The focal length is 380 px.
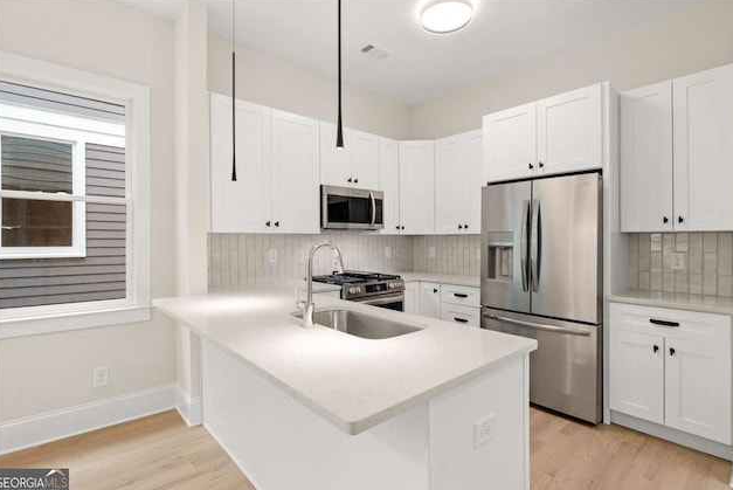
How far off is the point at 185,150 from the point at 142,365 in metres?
1.60

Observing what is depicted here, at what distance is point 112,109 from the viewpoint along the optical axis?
273cm

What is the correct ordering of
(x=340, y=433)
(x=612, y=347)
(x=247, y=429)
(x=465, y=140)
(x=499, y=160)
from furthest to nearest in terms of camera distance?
(x=465, y=140) → (x=499, y=160) → (x=612, y=347) → (x=247, y=429) → (x=340, y=433)

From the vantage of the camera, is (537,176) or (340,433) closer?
(340,433)

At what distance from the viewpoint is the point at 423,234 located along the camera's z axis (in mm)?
4223

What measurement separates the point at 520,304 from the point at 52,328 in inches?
128

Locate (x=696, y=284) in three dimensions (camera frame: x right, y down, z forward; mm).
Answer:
(2355, 283, 2687)

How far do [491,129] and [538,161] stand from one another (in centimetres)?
54

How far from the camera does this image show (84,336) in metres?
2.56

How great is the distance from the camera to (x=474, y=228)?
12.2ft

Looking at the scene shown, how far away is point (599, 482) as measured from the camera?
6.60 feet

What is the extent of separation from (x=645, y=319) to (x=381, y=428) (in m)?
2.18

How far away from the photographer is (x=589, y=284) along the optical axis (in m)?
2.59

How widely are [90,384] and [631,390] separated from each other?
12.0 feet

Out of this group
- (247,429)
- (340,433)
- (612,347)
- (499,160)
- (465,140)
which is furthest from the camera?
(465,140)

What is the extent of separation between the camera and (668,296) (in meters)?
2.58

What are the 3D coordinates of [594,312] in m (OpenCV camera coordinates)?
(1.56, 0.46, 2.58)

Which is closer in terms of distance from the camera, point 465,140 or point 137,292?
point 137,292

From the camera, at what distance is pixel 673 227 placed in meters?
2.55

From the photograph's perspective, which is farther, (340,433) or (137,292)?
(137,292)

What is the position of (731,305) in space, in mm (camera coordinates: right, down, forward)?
(2164, 360, 2231)

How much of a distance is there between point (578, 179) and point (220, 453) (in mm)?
2955

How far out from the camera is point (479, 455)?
121 cm
